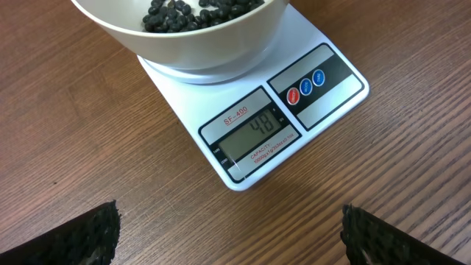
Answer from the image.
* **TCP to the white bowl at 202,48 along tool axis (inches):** 3
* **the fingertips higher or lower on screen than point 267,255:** higher
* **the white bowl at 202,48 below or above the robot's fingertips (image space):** above
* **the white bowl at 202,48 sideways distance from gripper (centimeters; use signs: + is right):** -2
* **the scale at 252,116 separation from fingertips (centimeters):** 12
